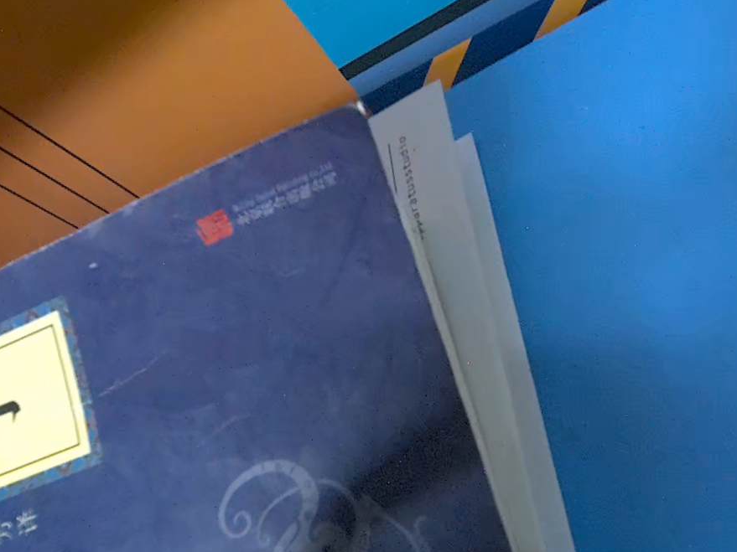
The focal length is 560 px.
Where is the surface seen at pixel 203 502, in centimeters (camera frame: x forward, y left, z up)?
(11.1, 3.2, -4.2)

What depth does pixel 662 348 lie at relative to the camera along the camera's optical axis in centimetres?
13.2

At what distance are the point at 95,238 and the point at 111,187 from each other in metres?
0.36

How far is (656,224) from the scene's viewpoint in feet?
0.47

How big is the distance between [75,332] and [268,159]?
2.20 inches

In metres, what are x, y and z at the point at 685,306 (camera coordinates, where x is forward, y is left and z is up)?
(0.133, -0.078, -0.007)

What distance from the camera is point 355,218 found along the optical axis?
0.12m

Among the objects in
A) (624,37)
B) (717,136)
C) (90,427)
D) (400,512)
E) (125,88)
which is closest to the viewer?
(400,512)

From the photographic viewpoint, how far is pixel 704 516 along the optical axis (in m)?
0.11

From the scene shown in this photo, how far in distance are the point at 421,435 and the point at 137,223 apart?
7.8 centimetres

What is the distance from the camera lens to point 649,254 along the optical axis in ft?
0.47

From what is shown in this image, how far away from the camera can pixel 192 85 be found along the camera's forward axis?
0.39 meters

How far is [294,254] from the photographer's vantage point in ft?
0.38

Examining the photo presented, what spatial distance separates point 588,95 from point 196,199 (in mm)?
120

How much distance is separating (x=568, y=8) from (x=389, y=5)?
0.351 feet

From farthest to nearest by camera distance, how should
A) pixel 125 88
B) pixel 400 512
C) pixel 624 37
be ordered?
pixel 125 88 → pixel 624 37 → pixel 400 512

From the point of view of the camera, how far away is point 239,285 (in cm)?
11.9

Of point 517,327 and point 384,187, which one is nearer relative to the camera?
point 384,187

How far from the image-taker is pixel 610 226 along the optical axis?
0.15 m

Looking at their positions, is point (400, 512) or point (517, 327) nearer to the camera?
point (400, 512)

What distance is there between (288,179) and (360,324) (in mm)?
34

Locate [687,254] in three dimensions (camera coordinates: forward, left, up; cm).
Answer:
(13.7, -8.0, 0.5)

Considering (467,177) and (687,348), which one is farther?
(467,177)
